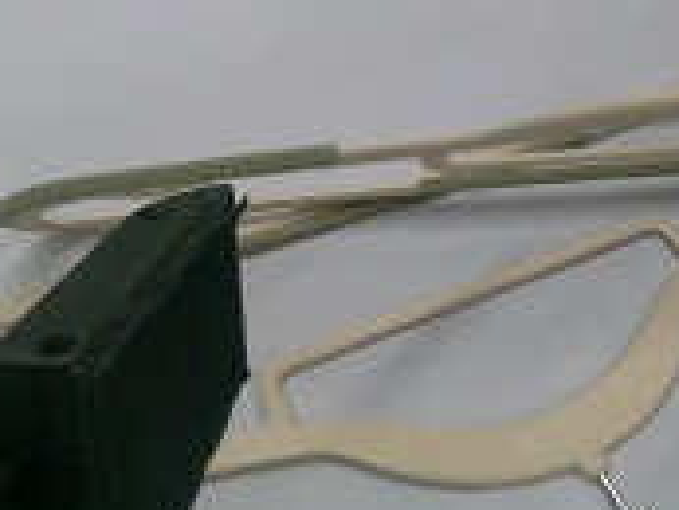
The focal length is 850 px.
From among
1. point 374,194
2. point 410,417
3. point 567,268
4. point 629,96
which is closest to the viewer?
point 410,417

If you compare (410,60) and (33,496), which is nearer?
(33,496)

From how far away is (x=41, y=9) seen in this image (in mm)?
398

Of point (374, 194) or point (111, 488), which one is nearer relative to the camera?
point (111, 488)

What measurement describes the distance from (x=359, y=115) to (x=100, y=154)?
3.91 inches

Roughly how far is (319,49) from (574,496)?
0.725ft

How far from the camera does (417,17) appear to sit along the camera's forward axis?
385 millimetres

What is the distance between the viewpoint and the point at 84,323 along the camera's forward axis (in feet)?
0.248

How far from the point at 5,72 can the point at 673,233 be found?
276 mm

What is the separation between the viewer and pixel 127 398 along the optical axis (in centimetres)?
7.5

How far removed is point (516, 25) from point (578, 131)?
3.06 inches

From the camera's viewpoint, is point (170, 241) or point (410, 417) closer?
point (170, 241)

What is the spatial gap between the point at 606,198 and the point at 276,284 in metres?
0.124

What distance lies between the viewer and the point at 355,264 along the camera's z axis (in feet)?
0.962

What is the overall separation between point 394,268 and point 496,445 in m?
0.073

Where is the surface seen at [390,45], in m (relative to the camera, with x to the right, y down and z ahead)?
(0.023, -0.093, 0.371)

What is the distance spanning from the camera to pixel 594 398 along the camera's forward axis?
0.251 m

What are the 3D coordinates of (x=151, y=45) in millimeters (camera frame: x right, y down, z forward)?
(-80, -92, 378)

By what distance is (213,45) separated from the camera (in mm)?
377

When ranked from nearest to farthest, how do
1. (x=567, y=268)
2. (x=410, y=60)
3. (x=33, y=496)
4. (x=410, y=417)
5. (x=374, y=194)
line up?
(x=33, y=496) < (x=410, y=417) < (x=567, y=268) < (x=374, y=194) < (x=410, y=60)

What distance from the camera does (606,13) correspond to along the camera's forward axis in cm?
38.2

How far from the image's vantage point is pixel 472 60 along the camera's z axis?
36.2 cm

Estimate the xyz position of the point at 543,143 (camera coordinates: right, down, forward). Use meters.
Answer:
(0.080, -0.044, 0.326)
